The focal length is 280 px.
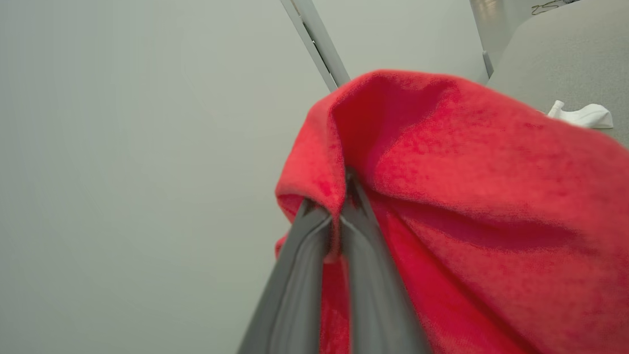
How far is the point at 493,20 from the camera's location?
2489 millimetres

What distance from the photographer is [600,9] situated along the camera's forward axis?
719mm

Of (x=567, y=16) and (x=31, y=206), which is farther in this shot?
(x=567, y=16)

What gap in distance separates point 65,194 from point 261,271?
0.351 meters

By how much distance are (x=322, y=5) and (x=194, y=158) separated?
0.487m

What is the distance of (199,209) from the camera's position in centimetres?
49.7

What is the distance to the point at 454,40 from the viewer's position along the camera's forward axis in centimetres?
108.3

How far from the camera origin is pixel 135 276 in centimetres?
44.0

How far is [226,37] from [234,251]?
407 mm

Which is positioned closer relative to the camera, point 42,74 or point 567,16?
point 42,74

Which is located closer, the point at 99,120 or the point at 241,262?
the point at 99,120

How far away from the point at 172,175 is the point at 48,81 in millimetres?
201

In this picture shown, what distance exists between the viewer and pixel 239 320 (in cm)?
55.1

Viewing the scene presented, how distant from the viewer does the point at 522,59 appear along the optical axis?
28.55 inches

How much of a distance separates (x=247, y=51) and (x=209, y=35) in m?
0.076

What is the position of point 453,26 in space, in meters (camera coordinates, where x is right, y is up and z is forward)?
(0.583, 0.630, 1.080)

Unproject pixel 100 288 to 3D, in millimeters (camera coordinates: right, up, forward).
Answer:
(-309, -162, 411)

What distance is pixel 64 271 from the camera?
38.2 centimetres

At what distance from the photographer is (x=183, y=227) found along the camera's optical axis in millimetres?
482

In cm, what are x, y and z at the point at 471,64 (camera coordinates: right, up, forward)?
(72.1, 51.7, 119.0)

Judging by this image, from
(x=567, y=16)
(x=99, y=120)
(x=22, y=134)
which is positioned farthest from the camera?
(x=567, y=16)

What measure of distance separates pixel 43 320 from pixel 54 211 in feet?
0.480

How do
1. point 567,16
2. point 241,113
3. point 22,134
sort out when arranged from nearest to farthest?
1. point 22,134
2. point 241,113
3. point 567,16
